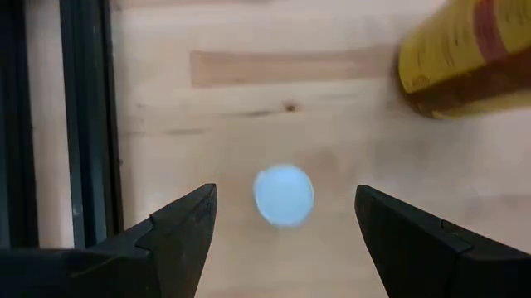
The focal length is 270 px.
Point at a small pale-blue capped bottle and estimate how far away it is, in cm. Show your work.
Location: (283, 194)
Endpoints: (283, 165), (283, 226)
Apparent size = 226 - 165 = 61 px
Real size: about 2.7 cm
Depth = focal length * real size / apparent size = 270 * 2.7 / 61 = 12.0 cm
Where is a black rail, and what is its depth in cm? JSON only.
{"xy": [87, 124], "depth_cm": 15.4}
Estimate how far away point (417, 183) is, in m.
0.180
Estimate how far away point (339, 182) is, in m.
0.176
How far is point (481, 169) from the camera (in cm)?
18.3
